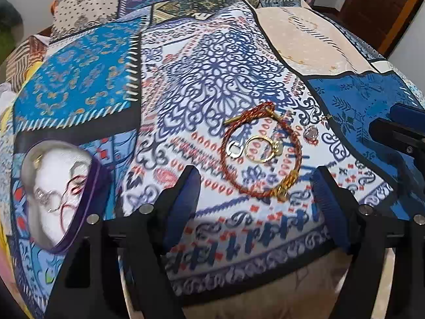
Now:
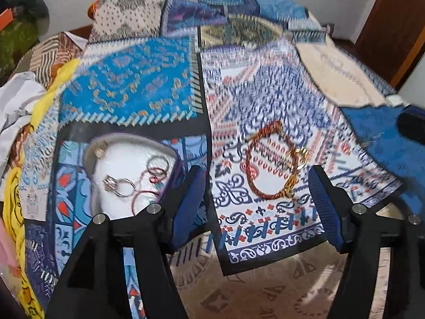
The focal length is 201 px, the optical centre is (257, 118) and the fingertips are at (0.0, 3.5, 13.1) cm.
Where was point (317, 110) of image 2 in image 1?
[270, 85]
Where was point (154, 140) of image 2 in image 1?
[73, 144]
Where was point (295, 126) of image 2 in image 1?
[234, 110]
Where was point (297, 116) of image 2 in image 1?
[238, 96]
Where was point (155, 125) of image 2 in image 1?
[88, 123]
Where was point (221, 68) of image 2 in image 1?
[163, 46]
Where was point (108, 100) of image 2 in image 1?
[50, 102]
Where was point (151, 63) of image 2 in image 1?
[93, 53]
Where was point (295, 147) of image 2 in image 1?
[230, 141]
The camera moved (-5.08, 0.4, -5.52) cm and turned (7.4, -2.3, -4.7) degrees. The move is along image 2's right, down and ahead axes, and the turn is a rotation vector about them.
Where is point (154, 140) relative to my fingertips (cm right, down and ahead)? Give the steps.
In image 1: (73, 144)
Lens distortion: too large to triangulate
Estimated depth ≈ 16.9 cm
Right of the camera ≈ -9.5 cm
Down from the camera ≈ 2.0 cm
From the fingertips = (right, down, depth) − fingertips = (-9.5, 2.0, 16.9) − (0.0, 3.5, 13.1) = (-9.5, -1.5, 3.8) cm
Between the fingers? no
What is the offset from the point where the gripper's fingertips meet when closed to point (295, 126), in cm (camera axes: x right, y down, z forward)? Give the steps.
In image 1: (234, 110)
Lens distortion: small
Without the rotation = (234, 110) rotated by (-7.4, 2.3, 4.7) degrees = (242, 134)
Disparity in x = 242 − 295 = -53 px
Pixels from centre = 242 − 257 = -15 px
Depth = (focal length × move right − pixels from centre × move ahead) / disparity = (201 × (-5.08) − (-15) × (-5.52)) / (-53) = (-1021.08 − 82.8) / (-53) = -1103.88 / (-53) = 20.8 cm
Right of the camera = (x − centre x) × depth / focal length = (295 − 257) × 20.8 / 201 = 3.9 cm
Down from the camera = (y − centre y) × depth / focal length = (126 − 118) × 20.8 / 201 = 0.8 cm
From the fingertips = (right, down, depth) − fingertips = (3.9, 0.8, 20.8) − (0.0, 3.5, 13.1) = (3.9, -2.7, 7.7) cm
Between the fingers? no
